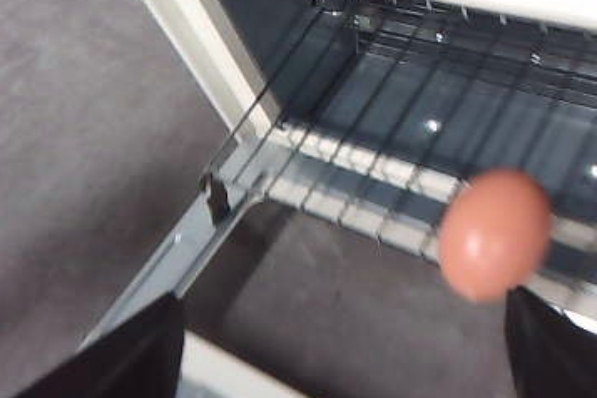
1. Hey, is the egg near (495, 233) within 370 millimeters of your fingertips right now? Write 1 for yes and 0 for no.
1
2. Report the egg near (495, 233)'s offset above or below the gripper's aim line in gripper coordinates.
down by 77 millimeters
